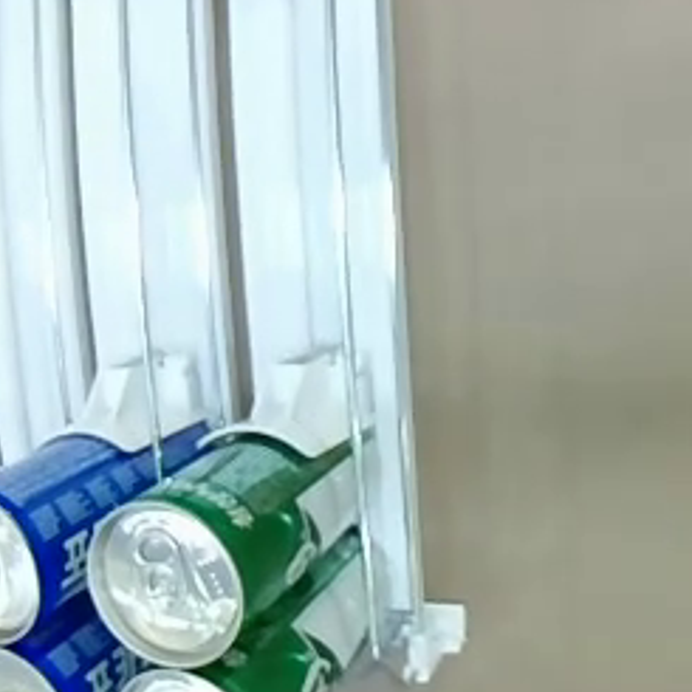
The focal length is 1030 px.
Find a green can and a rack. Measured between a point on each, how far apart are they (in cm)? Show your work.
Green can: pixel (207, 552), depth ≈ 28.0 cm
Rack: pixel (168, 159), depth ≈ 39.5 cm
Gap across the image ≈ 15.5 cm
Depth gap = 39.5 − 28.0 = 11.5 cm
Distance = √(gap across the image² + depth gap²) = √(15.5² + 11.5²) = 19.3 cm
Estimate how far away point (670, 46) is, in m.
0.349
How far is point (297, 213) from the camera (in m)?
0.388
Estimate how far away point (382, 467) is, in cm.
40.4
